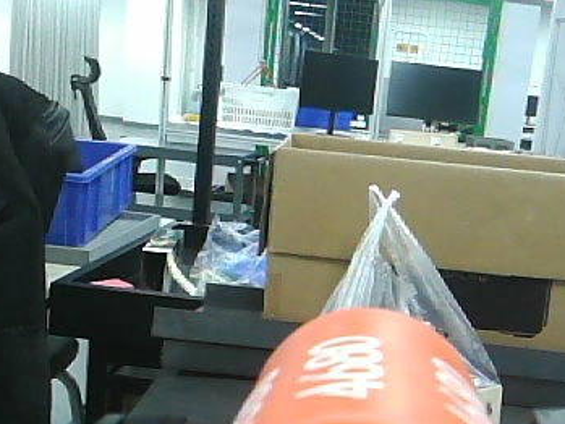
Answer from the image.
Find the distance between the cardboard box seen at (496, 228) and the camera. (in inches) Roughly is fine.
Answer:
37 inches.
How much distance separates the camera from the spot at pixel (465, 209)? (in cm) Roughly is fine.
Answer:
93 centimeters.
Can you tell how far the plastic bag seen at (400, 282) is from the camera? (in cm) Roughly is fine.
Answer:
78 centimeters.
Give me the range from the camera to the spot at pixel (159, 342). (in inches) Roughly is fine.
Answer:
52 inches.
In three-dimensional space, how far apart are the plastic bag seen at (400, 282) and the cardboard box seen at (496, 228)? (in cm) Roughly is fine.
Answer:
20 centimeters.
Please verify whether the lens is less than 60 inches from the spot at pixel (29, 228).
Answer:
Yes.
